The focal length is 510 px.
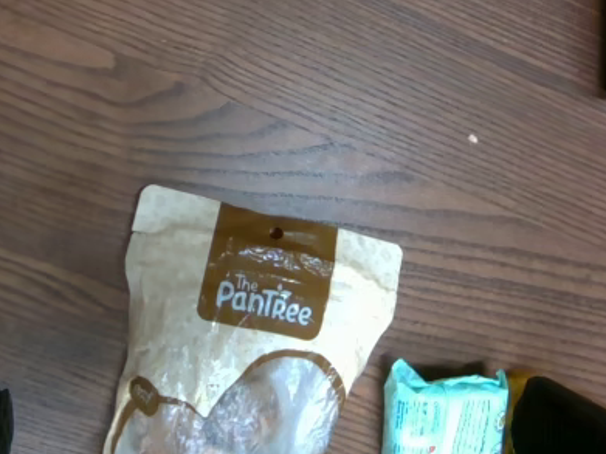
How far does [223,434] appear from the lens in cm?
26.5

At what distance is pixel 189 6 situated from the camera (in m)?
0.28

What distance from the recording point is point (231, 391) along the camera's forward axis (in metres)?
0.26

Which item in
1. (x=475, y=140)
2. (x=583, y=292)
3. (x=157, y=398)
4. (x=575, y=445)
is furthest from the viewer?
(x=583, y=292)

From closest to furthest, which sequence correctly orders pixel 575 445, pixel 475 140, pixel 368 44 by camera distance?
pixel 575 445
pixel 368 44
pixel 475 140

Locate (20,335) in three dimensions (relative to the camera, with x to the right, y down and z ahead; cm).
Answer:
(-15.9, 6.1, 26.8)

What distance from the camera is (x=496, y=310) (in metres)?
0.34

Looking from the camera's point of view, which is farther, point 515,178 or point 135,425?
point 515,178

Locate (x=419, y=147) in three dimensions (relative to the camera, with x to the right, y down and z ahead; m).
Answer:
(0.070, -0.048, 0.316)

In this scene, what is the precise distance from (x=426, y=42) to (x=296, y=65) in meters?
0.08

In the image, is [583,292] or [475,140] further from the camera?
[583,292]

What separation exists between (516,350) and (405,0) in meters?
0.23

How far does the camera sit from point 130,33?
0.27 meters

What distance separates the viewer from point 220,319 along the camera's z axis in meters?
0.26

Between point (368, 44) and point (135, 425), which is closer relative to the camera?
point (135, 425)

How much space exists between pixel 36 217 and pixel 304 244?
0.493 feet

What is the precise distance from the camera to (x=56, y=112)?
0.867 ft

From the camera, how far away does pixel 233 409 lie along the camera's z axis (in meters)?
0.27

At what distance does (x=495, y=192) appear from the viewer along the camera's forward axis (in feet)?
1.08

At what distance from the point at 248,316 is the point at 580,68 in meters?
0.26

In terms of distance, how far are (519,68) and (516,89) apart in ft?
0.04

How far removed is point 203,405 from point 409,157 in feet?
0.61

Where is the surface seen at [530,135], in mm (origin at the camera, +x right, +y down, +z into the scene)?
(142, -58, 333)
